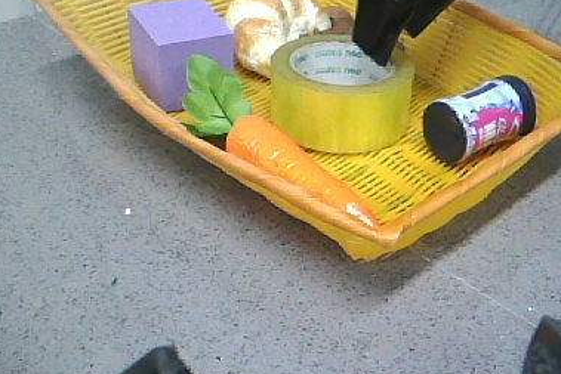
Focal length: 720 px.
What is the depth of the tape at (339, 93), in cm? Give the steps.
Actual size ≈ 10.6 cm
Edge pixels: (271, 91), (412, 91)
Size in the image = 412 - 271 = 141 px
Depth = focal length · actual size / size in the image = 720 · 10.6 / 141 = 54.1 cm
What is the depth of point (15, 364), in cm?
39.0
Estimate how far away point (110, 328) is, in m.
0.41
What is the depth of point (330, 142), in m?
0.54
